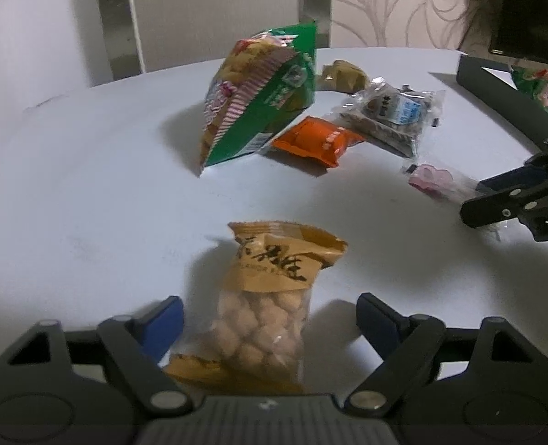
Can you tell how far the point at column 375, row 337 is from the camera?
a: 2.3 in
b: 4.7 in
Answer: b
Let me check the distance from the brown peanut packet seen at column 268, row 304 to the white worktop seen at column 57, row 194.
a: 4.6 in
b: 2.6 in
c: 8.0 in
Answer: c
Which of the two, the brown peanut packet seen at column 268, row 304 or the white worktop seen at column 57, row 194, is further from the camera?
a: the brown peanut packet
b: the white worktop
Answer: b
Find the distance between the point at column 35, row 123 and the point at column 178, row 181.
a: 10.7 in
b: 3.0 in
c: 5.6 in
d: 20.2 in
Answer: a
